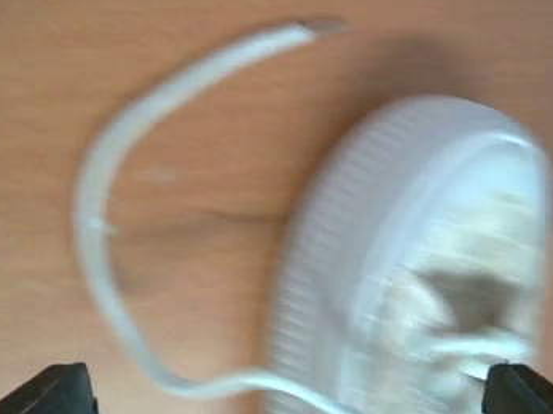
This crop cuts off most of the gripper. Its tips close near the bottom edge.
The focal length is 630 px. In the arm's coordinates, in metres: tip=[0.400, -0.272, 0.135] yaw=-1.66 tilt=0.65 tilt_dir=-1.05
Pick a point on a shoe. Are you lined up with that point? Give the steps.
Shoe: pixel (411, 285)
Where the gripper would land if lowered straight down: (87, 260)
Error right in the image ≈ 0.090 m
Error up in the image ≈ -0.009 m
Image right, in the arm's axes = (cos(yaw), sin(yaw)) = (cos(-1.66), sin(-1.66)) = (-0.089, -0.996)
Image up, in the arm's axes = (-sin(yaw), cos(yaw)) = (0.996, -0.089)
Move = error right × image right + error up × image up = 0.090 × (-0.089, -0.996) + (-0.009) × (0.996, -0.089) = (-0.017, -0.089) m
New position = tip + move = (0.400, -0.272) + (-0.017, -0.089) = (0.383, -0.361) m
Length of the move = √((-0.017)² + (-0.089)²) = 0.091 m
Lined up (within 0.02 m)? 0.091 ≥ 0.02, so no
